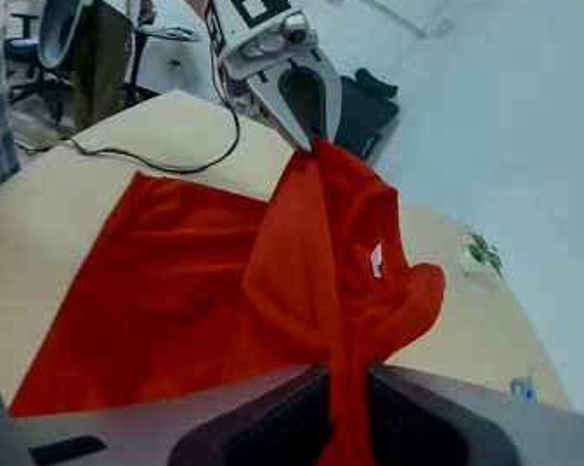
(1) Report the depth value at the spot at pixel (x=560, y=58).
Solution: 50.5 cm.
(2) distance camera the spot at pixel (x=227, y=194)
Solution: 36.3 cm.
(3) Give the depth of the spot at pixel (x=538, y=331) relative to the camera.
Solution: 43.4 cm.
(4) Who's closer to the camera, the spot at pixel (x=539, y=380) or the spot at pixel (x=534, y=257)?
Solution: The spot at pixel (x=539, y=380).
(5) 20 cm — is the spot at pixel (x=149, y=134) closer than that to the camera?
Solution: No.
